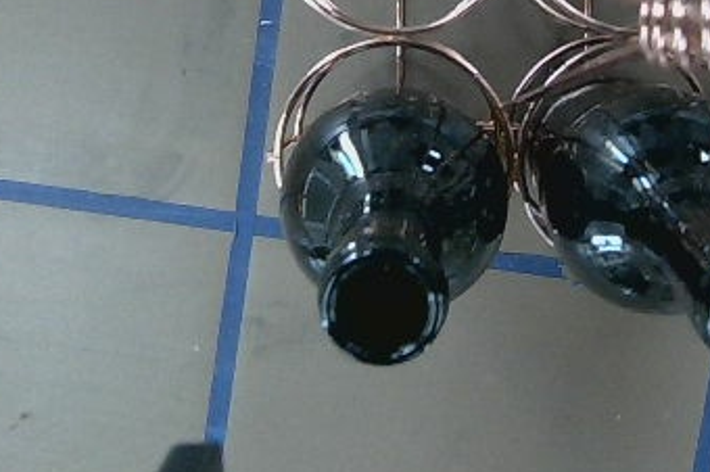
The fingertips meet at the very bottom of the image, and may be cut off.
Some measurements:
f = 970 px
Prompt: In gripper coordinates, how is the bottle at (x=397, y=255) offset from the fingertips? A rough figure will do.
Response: 1 inch to the left, 1 inch up and 2 inches forward.

